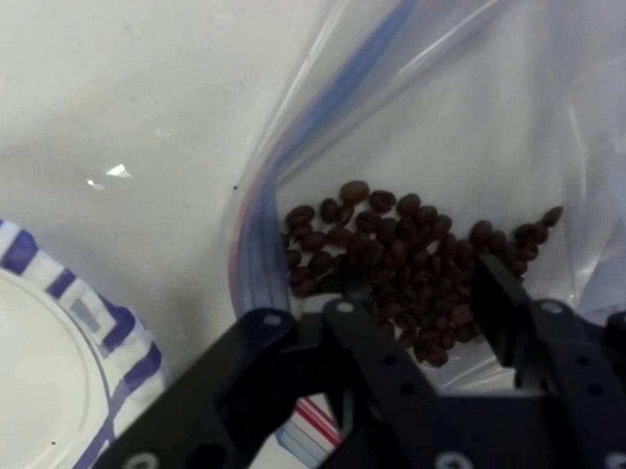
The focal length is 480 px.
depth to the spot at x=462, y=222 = 188 millimetres
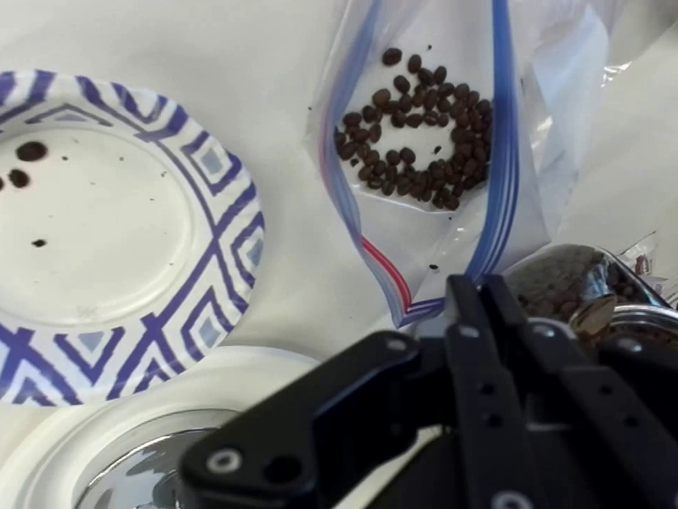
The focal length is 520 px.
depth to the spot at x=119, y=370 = 256 millimetres
